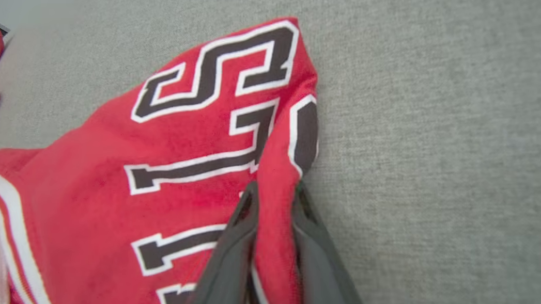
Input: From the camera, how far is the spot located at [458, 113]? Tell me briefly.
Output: The camera is 8.7 centimeters from the spot located at [458, 113].
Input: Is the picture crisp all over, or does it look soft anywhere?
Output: Somewhat soft and blurry
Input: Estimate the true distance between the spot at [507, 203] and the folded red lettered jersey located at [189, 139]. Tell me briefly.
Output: I'd say 10.6 centimeters.
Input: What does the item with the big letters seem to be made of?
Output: Fabric
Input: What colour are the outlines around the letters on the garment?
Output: White
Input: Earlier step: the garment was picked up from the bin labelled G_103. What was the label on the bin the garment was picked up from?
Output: G_103
